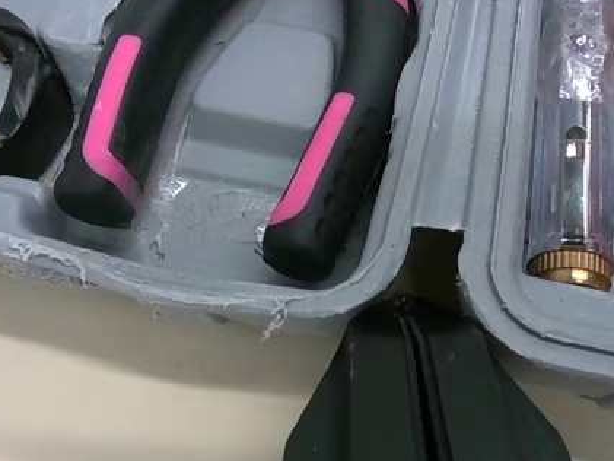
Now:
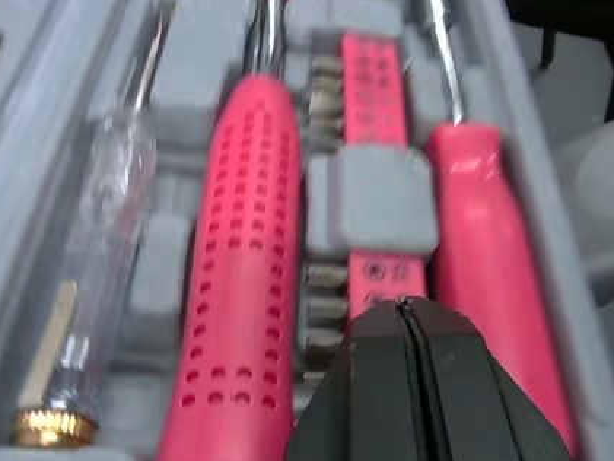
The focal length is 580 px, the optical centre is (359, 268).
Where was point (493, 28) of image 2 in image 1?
out of view
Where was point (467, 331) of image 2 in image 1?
on the gripper
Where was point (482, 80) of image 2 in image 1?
out of view
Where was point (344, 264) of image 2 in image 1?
out of view
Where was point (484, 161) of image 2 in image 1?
out of view
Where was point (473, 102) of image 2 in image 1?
out of view
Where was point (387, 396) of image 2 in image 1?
on the gripper
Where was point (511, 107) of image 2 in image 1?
out of view
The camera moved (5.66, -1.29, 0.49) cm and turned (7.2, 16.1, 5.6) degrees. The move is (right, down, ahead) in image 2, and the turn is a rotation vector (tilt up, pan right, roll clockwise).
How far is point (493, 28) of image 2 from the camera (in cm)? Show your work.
Match in image 1: out of view, so can't triangulate
Estimated depth: about 17.8 cm
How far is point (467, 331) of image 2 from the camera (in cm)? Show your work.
Match in image 1: it moves with the camera, so can't triangulate
Estimated depth: about 7.5 cm
